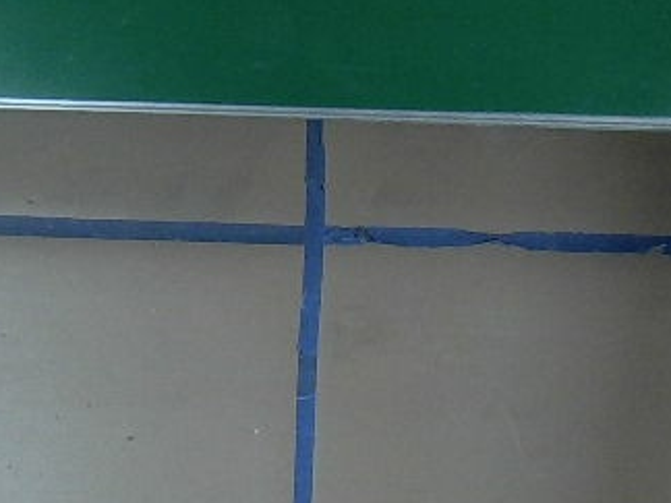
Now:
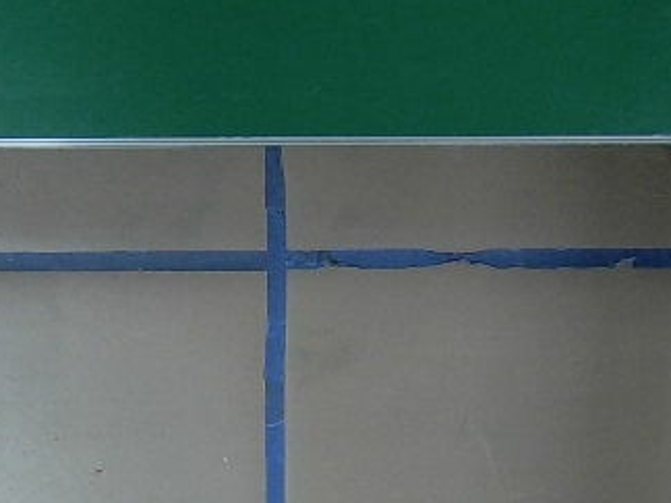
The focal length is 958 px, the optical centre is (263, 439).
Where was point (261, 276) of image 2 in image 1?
[299, 250]
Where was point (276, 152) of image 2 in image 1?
[318, 125]
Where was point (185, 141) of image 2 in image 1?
[234, 111]
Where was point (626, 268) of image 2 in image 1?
[657, 254]
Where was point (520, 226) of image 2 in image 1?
[555, 210]
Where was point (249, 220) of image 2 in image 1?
[289, 193]
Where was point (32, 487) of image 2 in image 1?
[63, 452]
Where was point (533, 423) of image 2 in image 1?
[560, 405]
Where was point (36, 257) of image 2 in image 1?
[76, 224]
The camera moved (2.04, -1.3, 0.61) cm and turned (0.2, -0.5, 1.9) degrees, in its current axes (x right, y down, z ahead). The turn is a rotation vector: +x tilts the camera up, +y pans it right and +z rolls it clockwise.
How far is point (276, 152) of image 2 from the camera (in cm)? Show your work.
Same point in image 1: (318, 125)
Lens distortion: small
With the camera's turn undone = (318, 125) rotated by (-0.2, 0.5, -1.9) degrees = (316, 127)
Parallax in x = 316 - 276 = 40 px
Pixels from centre = 316 - 263 = 53 px
Depth = (focal length * move right - pixels from centre * move ahead) / parallax = (958 * 2.04 - 53 * 0.61) / 40 = (1954.32 - 32.33) / 40 = 1921.99 / 40 = 48.0 cm
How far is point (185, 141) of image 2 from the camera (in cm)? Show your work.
Same point in image 1: (234, 111)
Lens distortion: small
With the camera's turn undone = (234, 111) rotated by (-0.2, 0.5, -1.9) degrees = (232, 116)
Parallax in x = 232 - 185 = 47 px
Pixels from centre = 232 - 263 = -31 px
Depth = (focal length * move right - pixels from centre * move ahead) / parallax = (958 * 2.04 - (-31) * 0.61) / 47 = (1954.32 - (-18.91)) / 47 = 1973.23 / 47 = 42.0 cm
